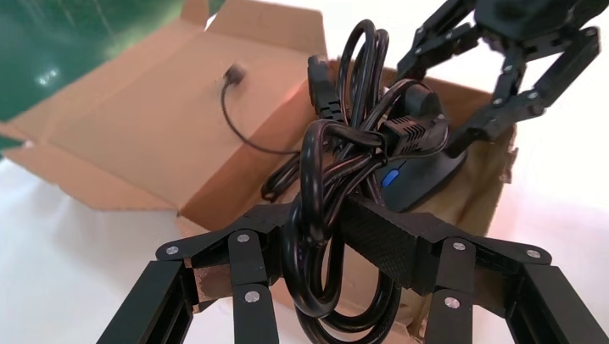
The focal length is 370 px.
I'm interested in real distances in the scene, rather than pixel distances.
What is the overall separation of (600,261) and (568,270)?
28 millimetres

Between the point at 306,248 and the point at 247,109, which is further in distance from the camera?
the point at 247,109

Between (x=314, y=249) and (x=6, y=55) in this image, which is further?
(x=6, y=55)

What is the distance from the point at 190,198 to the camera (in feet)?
0.890

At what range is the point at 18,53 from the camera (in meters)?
2.132

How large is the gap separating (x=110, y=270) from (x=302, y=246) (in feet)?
0.770

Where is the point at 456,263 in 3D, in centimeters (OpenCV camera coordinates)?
(4.4, 2.6, 10.5)

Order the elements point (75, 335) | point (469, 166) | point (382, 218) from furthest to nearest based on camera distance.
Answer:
point (469, 166) → point (75, 335) → point (382, 218)

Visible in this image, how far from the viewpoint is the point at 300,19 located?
0.401m

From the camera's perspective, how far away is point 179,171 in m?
0.291

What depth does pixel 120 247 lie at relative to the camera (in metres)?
0.310

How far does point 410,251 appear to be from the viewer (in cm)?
12.4

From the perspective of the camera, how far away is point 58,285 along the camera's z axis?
0.289 metres

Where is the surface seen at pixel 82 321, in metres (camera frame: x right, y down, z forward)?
(-0.166, 0.112, 0.271)

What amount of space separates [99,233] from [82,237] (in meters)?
0.014

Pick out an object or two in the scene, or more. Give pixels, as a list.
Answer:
- coiled black power cable [353,128]

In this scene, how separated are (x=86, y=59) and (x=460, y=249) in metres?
2.415

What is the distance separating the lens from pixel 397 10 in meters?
0.570
